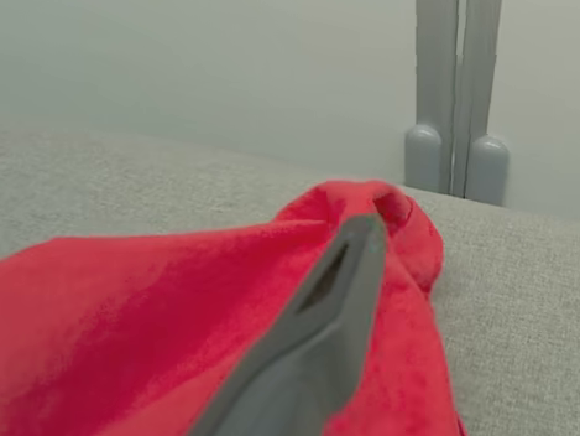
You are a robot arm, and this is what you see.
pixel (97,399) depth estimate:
0.210 meters.
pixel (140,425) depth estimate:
0.197 meters.
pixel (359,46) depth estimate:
0.582 meters.
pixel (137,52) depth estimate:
0.714 meters.
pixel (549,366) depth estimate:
0.227 meters.
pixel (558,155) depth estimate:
0.551 meters.
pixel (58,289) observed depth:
0.212 meters.
